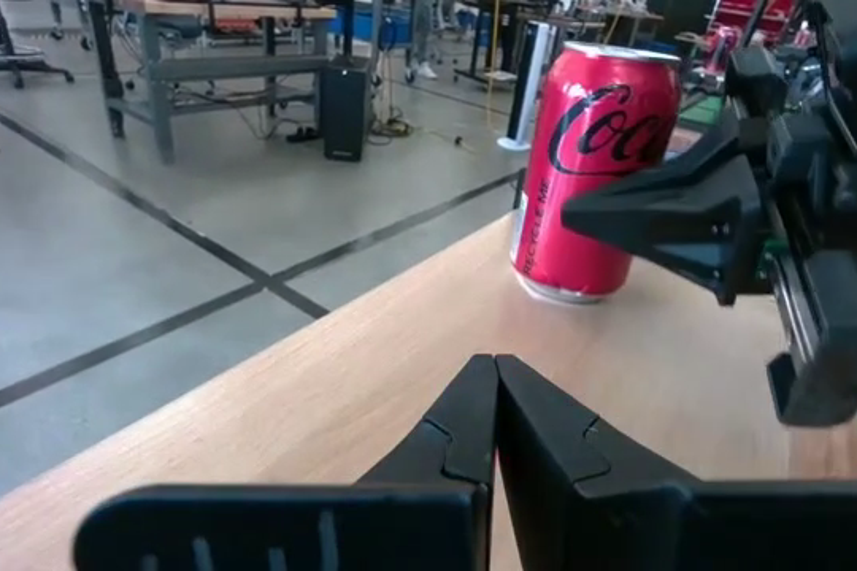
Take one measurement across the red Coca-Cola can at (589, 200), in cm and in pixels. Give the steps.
Actual span ≈ 12.4 cm
Endpoints: (569, 302), (621, 48)
Apparent span = √((621 - 569)² + (302 - 48)²) = 259 px
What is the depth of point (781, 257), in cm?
17.1
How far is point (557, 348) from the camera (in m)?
0.25
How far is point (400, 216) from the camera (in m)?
2.77
